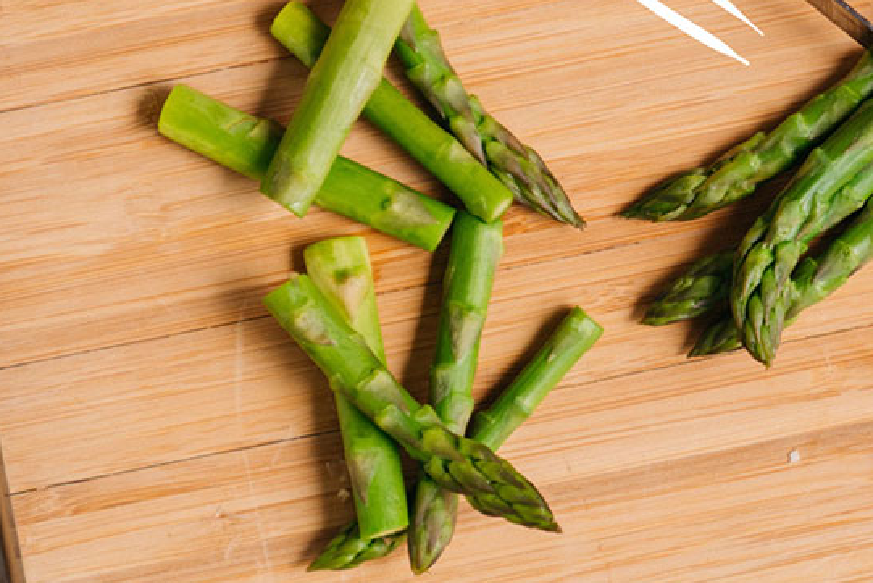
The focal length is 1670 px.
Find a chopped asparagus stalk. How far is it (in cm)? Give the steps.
Pixel: (454, 373)
Endpoints: (423, 570), (476, 222)
Apparent size = √((476 − 423)² + (570 − 222)²) = 352 px
Real size ≈ 7.0 cm
Depth = focal length × real size / apparent size = 1670 × 7.0 / 352 = 33.2 cm
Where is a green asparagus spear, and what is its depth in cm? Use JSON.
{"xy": [851, 173], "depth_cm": 33.4}
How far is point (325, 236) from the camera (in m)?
0.337
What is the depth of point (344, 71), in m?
0.322
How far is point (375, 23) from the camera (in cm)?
32.2
